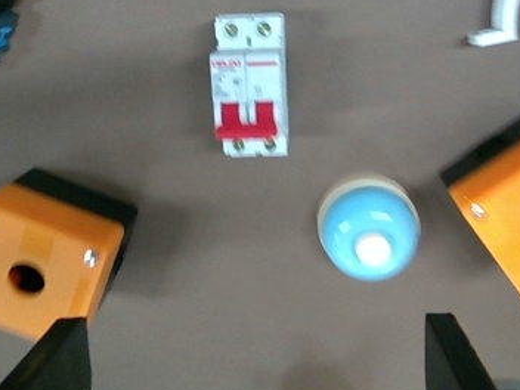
The camera sees the circuit breaker at pixel 247,62 at a depth of 28.6cm.
The width across the circuit breaker at pixel 247,62 works out to 3.7cm.
The estimate for the length of the circuit breaker at pixel 247,62 is 7.7cm.
